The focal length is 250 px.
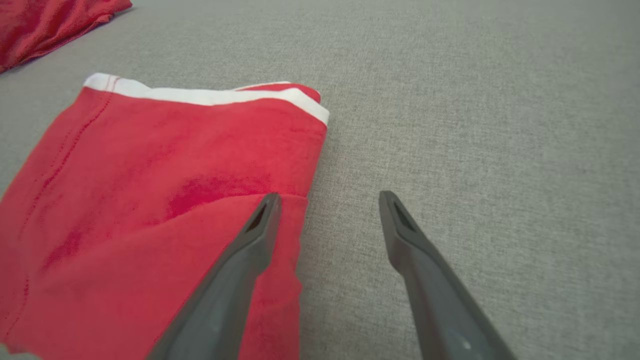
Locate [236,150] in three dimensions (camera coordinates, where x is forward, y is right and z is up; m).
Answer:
(0.122, -0.041, 0.014)

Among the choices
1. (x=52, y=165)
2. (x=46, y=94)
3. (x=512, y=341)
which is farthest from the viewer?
(x=46, y=94)

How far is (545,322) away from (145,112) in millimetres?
230

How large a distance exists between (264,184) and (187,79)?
0.166 m

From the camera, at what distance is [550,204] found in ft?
0.420

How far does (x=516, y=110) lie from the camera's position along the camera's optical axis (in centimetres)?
15.9

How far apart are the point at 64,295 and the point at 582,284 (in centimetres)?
24.0

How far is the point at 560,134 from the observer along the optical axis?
147 mm

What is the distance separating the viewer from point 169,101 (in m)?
0.144

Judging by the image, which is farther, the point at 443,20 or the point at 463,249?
the point at 443,20

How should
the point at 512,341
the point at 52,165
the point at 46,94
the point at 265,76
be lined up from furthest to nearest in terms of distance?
the point at 46,94 → the point at 265,76 → the point at 52,165 → the point at 512,341

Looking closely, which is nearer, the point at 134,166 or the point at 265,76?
the point at 134,166

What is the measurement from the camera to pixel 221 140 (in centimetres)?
12.5

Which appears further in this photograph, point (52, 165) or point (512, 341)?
point (52, 165)

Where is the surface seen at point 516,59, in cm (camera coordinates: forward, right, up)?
(18.4, 15.2, 9.2)

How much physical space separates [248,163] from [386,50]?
16.0cm

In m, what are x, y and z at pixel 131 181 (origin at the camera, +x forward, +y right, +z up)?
(0.126, -0.098, -0.001)

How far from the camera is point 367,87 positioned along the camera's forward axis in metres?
0.185

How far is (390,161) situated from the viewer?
151 mm

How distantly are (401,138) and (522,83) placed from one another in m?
0.101

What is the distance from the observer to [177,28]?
27.7cm

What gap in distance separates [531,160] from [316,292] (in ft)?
0.471

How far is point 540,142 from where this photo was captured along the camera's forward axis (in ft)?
0.478
